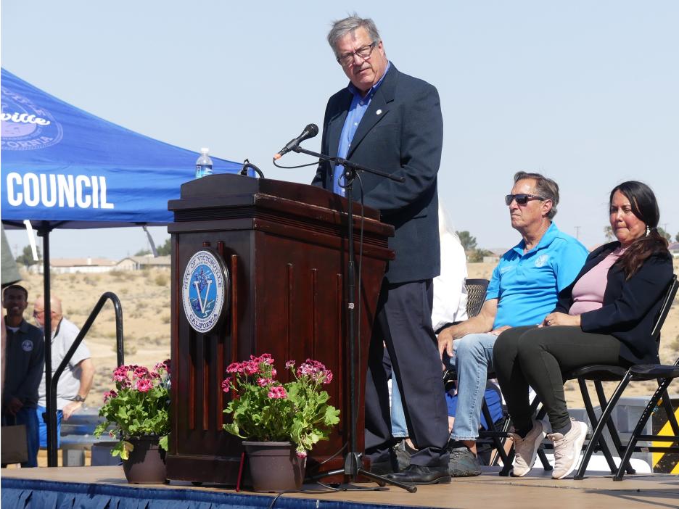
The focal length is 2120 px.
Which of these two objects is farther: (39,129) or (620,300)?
(39,129)

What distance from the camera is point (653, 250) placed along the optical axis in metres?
10.3

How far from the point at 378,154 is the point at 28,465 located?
6.91 meters

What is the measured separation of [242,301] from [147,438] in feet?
3.41

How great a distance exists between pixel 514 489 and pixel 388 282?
1013mm

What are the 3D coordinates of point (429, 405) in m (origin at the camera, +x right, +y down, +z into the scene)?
(0.37, 0.63, 8.86)

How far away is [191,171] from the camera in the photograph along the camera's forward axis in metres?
14.6

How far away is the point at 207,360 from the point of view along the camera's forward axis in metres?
8.14

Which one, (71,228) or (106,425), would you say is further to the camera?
(71,228)

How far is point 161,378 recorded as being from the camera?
8.93 meters

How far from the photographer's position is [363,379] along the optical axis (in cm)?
860

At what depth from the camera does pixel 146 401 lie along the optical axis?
876 centimetres

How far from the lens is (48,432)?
1398cm

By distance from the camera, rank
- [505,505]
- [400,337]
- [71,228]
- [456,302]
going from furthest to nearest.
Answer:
1. [71,228]
2. [456,302]
3. [400,337]
4. [505,505]

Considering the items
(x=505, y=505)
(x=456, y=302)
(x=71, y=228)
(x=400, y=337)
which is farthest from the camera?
(x=71, y=228)

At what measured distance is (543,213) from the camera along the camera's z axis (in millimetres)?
11886

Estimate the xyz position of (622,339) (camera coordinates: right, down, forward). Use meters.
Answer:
(1.36, 0.41, 10.24)

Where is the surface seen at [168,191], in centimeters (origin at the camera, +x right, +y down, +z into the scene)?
(-115, -42, 1435)

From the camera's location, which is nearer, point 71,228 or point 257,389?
point 257,389

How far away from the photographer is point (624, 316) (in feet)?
33.3

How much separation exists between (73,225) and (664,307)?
831cm

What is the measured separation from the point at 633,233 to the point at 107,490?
3.33 meters

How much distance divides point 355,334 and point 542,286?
11.3ft
